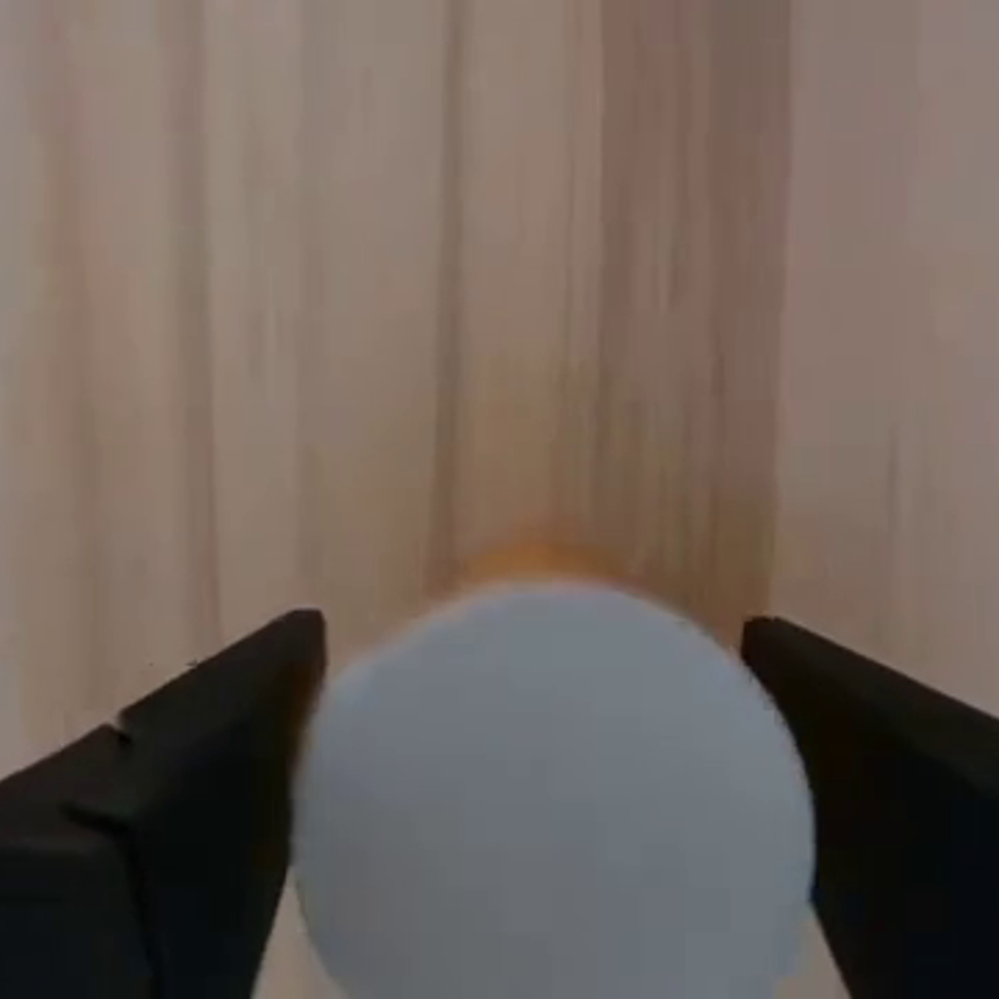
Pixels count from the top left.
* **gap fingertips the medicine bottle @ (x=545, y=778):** 3.7 centimetres
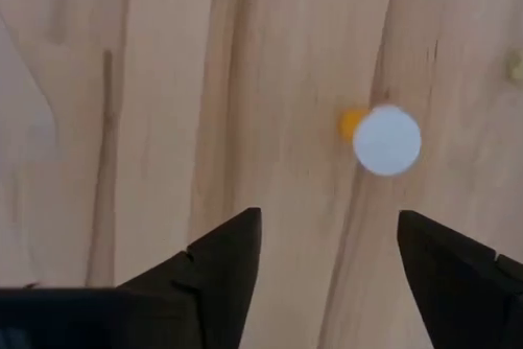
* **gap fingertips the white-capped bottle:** 4.5 centimetres
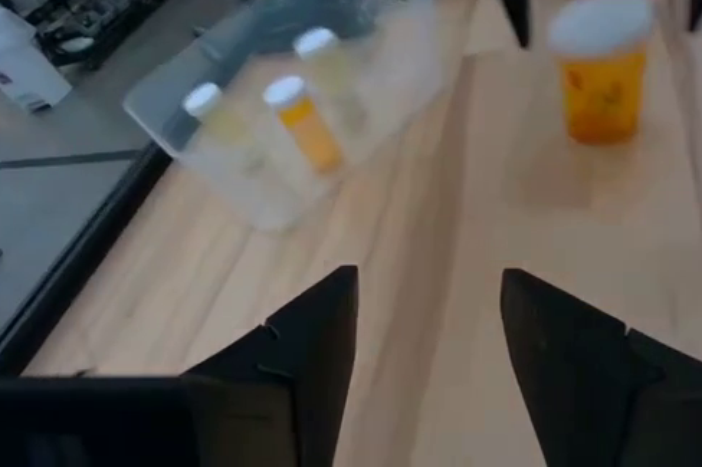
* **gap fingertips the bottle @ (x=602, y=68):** 16.2 centimetres
